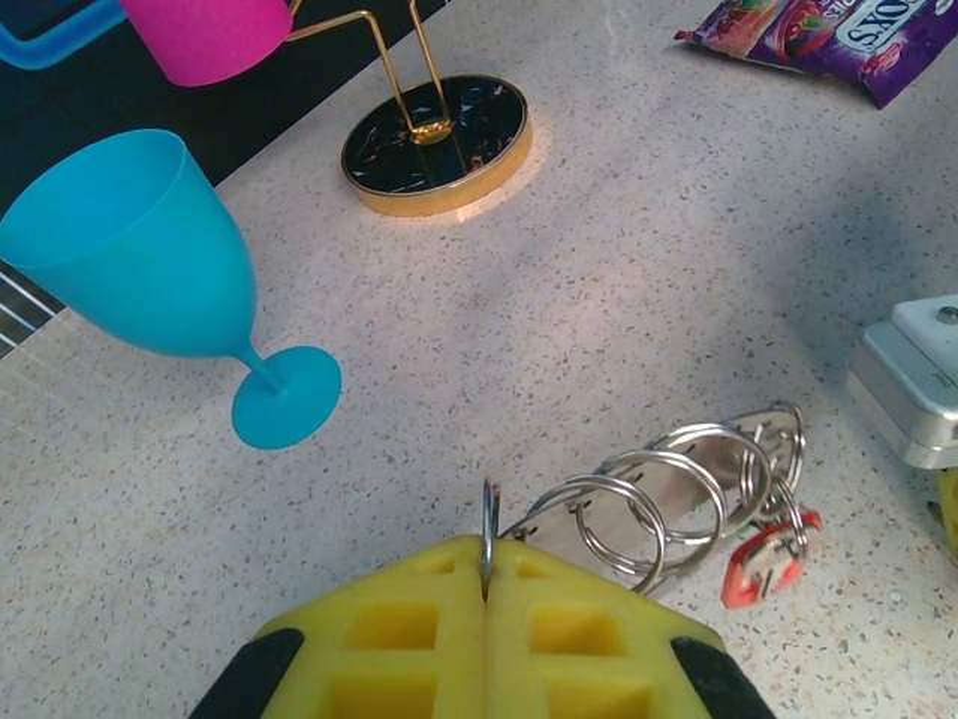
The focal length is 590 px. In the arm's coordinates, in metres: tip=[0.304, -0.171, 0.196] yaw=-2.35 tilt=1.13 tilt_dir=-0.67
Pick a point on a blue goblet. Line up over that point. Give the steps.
Blue goblet: pixel (184, 288)
Where the gripper would land: (595, 709)
Error right in the image ≈ -0.145 m
Error up in the image ≈ 0.143 m
Image right, in the arm's axes = (cos(yaw), sin(yaw)) = (cos(-2.35), sin(-2.35)) = (-0.703, -0.711)
Image up, in the arm's axes = (-sin(yaw), cos(yaw)) = (0.711, -0.703)
Move = error right · image right + error up · image up = -0.145 · (-0.703, -0.711) + 0.143 · (0.711, -0.703) = (0.204, 0.003) m
Target = tip + move = (0.304, -0.171) + (0.204, 0.003) = (0.508, -0.168) m
Length of the move = √(0.204² + 0.003²) = 0.204 m
Lined up before moving (within 0.02 m)? 0.204 ≥ 0.02, so no
